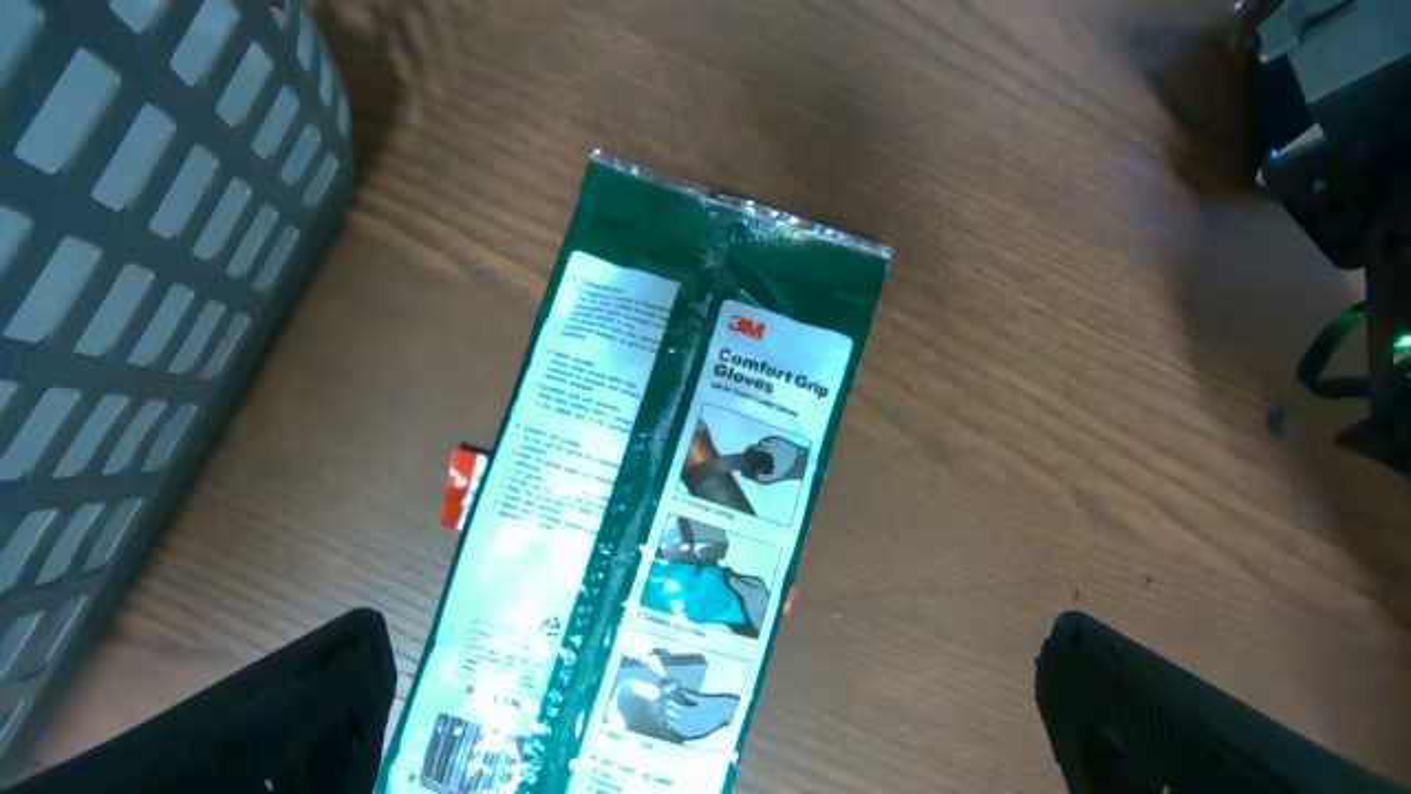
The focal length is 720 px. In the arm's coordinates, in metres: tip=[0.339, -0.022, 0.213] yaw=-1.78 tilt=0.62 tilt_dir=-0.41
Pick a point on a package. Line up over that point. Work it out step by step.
Package: at (589, 676)
Spot straight below the gripper: (636, 555)
Error right in the image ≈ -0.017 m
Error up in the image ≈ -0.048 m
Image right, in the arm's axes = (cos(yaw), sin(yaw)) = (cos(-1.78), sin(-1.78)) = (-0.208, -0.978)
Image up, in the arm's axes = (-sin(yaw), cos(yaw)) = (0.978, -0.208)
Move = error right × image right + error up × image up = -0.017 × (-0.208, -0.978) + (-0.048) × (0.978, -0.208) = (-0.043, 0.027) m
New position = tip + move = (0.339, -0.022) + (-0.043, 0.027) = (0.296, 0.005) m
Length of the move = √((-0.043)² + 0.027²) = 0.051 m
Already lined up (within 0.02 m)? 0.051 ≥ 0.02, so no
